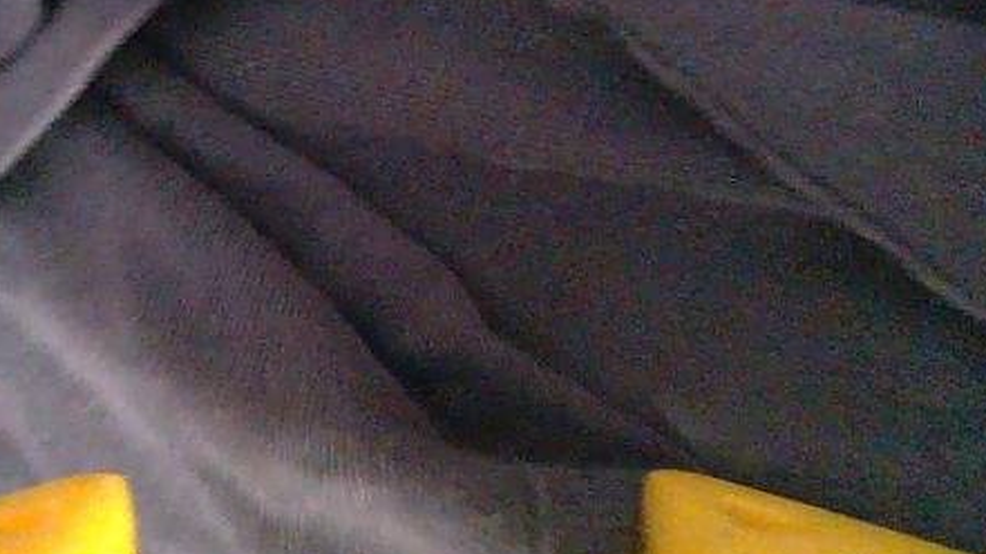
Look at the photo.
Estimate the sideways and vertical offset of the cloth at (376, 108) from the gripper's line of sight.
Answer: 0.1 cm to the left, 3.3 cm up
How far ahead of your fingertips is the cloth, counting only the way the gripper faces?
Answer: 3.5 cm
